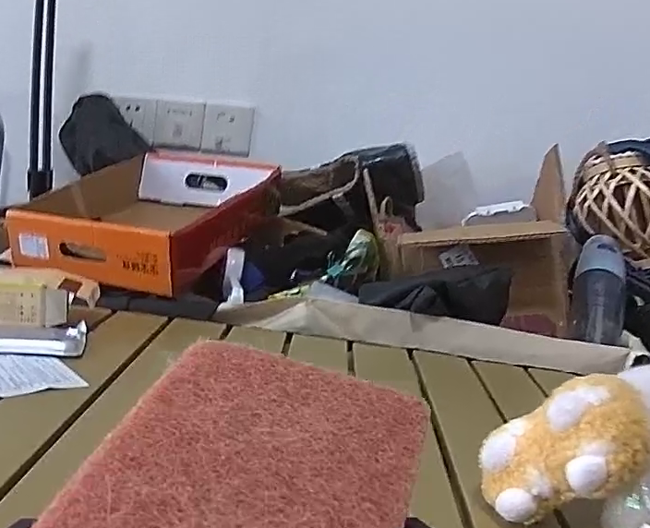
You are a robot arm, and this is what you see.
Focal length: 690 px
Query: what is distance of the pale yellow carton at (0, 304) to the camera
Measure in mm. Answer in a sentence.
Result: The pale yellow carton at (0, 304) has a depth from the camera of 569 millimetres.
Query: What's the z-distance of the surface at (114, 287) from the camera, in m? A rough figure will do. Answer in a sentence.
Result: Seen from the camera, the surface at (114, 287) lies at a depth of 0.74 metres.
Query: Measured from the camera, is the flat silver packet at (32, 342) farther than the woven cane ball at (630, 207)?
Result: No.
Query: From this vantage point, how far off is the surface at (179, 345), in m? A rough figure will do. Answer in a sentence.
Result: The surface at (179, 345) appears at a camera distance of 0.60 metres.
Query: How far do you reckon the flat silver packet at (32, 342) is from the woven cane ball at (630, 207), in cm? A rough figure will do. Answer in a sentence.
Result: The distance separating the flat silver packet at (32, 342) and the woven cane ball at (630, 207) is roughly 95 centimetres.
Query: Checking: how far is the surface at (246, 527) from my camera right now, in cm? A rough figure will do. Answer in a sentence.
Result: The surface at (246, 527) is at a depth of 12 centimetres.
